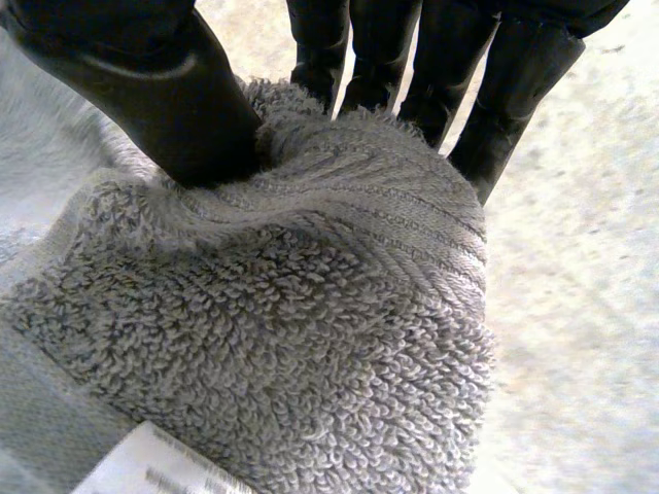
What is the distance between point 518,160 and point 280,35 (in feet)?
1.59

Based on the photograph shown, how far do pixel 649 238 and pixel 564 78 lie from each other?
254 millimetres

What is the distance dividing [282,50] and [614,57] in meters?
0.54

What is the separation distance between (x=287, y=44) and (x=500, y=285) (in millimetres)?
573

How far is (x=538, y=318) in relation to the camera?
0.61 m

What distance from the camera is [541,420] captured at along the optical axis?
2.025 feet

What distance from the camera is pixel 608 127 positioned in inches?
22.32

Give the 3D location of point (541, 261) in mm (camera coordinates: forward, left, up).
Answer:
(608, -324, -28)

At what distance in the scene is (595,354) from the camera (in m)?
0.58

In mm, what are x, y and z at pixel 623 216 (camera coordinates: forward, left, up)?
(565, -418, 38)

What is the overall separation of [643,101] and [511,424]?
0.51 m

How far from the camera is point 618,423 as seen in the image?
0.58 m

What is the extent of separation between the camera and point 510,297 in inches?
24.70

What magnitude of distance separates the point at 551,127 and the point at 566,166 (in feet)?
0.20

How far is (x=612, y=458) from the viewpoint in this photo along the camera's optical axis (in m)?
0.58

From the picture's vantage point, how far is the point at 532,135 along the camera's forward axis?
605mm

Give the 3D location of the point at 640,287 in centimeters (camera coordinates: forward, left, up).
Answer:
(56.0, -43.9, -6.1)

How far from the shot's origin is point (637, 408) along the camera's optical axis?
0.57m
